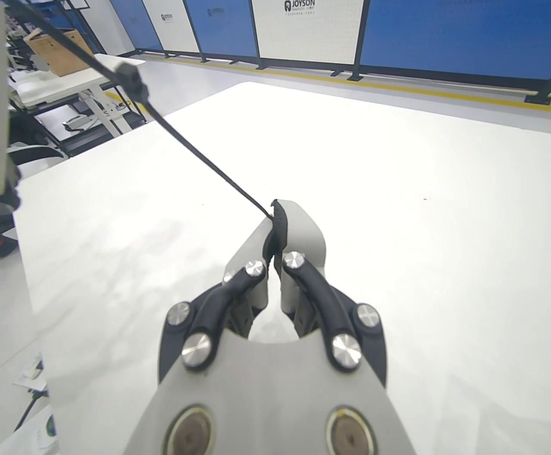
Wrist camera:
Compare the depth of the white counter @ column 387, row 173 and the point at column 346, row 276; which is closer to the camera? The point at column 346, row 276.
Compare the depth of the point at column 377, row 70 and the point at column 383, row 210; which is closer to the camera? The point at column 383, row 210.
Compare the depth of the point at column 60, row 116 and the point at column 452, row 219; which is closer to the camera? The point at column 452, row 219.
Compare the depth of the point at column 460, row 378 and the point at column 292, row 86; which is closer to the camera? The point at column 460, row 378.
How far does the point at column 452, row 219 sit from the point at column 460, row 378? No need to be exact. Approximately 0.14 m.
